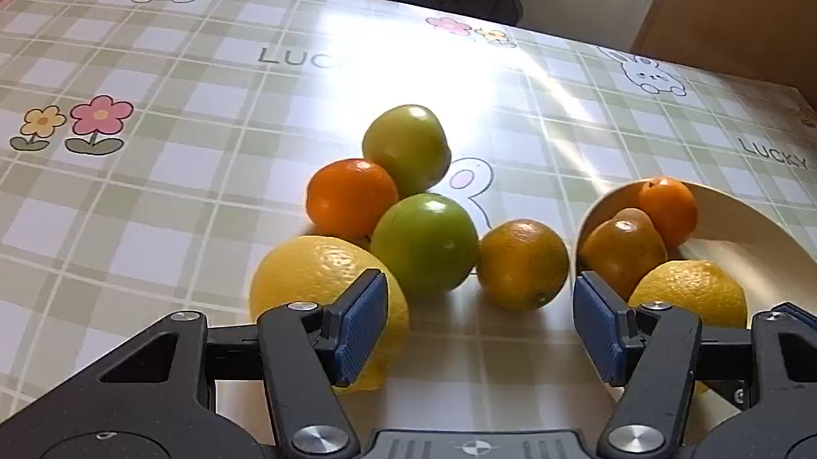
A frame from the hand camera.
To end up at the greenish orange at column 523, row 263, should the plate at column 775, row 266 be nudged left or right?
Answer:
left
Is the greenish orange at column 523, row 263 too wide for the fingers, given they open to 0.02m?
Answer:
yes
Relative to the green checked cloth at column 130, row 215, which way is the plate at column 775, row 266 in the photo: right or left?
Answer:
right
